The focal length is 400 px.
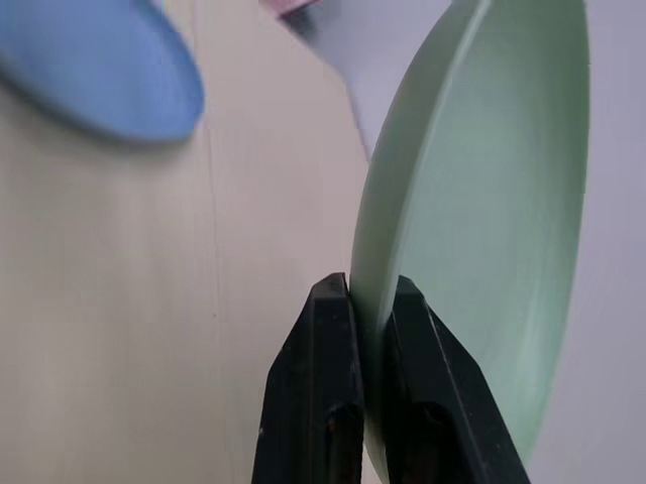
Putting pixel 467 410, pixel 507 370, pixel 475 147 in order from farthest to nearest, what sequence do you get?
pixel 507 370 → pixel 475 147 → pixel 467 410

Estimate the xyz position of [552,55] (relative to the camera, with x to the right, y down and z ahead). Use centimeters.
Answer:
(8.9, -7.1, 15.0)

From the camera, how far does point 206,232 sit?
322 mm

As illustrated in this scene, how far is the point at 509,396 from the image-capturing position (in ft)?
0.60

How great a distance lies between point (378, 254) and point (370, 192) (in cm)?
1.2

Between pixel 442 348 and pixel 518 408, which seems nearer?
pixel 442 348

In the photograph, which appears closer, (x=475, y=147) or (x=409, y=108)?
(x=409, y=108)

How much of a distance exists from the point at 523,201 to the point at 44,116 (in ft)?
0.93

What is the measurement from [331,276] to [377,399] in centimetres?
2.6

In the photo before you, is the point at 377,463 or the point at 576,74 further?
the point at 576,74

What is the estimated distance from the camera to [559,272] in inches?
7.93

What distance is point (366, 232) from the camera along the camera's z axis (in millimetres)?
74

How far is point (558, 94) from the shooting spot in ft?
0.54

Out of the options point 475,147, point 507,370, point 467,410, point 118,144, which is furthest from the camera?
point 118,144

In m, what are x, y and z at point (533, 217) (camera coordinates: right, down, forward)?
(0.101, -0.012, 0.186)

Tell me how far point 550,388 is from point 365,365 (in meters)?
0.18

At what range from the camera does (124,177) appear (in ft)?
0.93

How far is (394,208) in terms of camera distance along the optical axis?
6.9 cm

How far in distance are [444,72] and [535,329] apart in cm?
17.2

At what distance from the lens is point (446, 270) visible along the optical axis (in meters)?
0.14

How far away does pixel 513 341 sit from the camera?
0.621 feet

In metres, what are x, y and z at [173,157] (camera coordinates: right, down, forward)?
(-0.120, -0.070, 0.327)

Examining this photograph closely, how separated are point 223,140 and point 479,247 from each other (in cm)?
29.5
